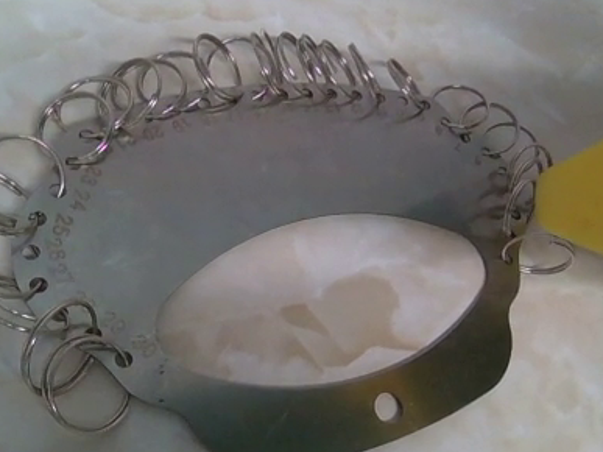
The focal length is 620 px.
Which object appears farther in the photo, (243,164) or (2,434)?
(243,164)

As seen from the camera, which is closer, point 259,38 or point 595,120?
point 259,38

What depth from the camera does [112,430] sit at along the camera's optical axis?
0.146 meters

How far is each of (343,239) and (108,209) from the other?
0.072m

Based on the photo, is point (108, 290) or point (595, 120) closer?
point (108, 290)

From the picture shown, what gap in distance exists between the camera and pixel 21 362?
5.71 inches

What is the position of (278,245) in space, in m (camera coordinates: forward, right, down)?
(0.186, -0.007, 0.006)

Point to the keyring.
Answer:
[278,181]

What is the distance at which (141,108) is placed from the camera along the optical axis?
19.0cm

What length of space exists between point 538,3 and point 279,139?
0.563 feet

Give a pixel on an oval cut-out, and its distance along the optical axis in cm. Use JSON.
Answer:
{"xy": [324, 306], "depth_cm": 18.2}

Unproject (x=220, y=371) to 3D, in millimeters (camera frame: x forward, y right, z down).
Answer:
(162, -22, 39)

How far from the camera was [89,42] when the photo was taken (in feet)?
0.640

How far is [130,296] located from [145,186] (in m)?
0.035

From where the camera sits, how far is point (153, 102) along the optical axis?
0.630 ft

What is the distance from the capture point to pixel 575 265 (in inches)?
8.96

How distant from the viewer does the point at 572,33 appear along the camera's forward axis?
29.8 centimetres

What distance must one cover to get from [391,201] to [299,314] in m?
0.056

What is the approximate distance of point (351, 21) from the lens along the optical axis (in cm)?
24.4
